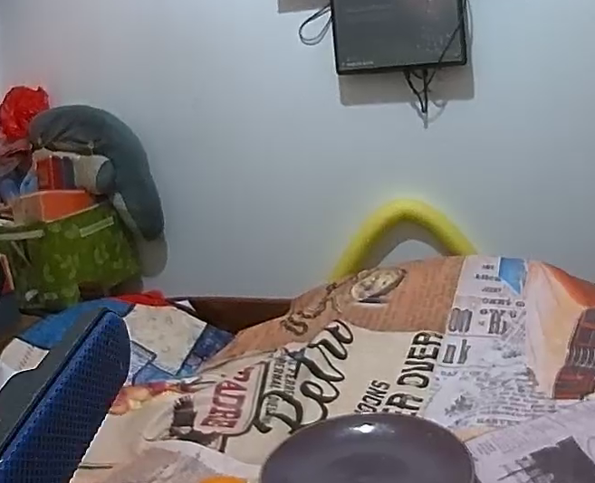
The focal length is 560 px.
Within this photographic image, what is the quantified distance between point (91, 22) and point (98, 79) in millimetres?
222

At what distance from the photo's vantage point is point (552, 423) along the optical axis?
0.523 m

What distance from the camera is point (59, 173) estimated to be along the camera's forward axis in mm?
1823

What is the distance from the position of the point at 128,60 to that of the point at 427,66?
3.549ft

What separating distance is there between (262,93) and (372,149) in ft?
1.334

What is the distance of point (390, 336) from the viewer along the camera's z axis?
31.10 inches

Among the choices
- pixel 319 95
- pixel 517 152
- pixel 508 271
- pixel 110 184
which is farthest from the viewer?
pixel 110 184

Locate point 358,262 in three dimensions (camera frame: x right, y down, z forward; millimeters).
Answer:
(195, 70, 1813)

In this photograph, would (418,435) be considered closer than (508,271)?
Yes

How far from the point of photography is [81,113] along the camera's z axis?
1.846 meters

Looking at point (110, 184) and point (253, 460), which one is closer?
point (253, 460)

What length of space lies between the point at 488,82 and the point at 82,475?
4.836ft

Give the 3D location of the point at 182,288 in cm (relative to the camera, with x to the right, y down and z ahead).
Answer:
(-43.6, 18.6, 210.0)

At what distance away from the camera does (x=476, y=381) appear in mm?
663

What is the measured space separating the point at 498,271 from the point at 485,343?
19.9cm

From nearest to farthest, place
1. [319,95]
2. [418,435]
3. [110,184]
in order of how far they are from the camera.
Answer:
[418,435]
[319,95]
[110,184]

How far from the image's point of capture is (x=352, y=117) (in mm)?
1712

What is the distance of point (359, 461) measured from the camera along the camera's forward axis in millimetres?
521

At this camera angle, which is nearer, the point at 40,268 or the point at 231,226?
the point at 40,268

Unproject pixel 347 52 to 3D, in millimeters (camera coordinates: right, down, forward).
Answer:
(142, -553, 1581)

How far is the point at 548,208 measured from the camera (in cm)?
160.5

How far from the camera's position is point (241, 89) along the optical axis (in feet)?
5.909

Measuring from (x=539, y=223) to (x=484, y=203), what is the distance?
0.187 metres
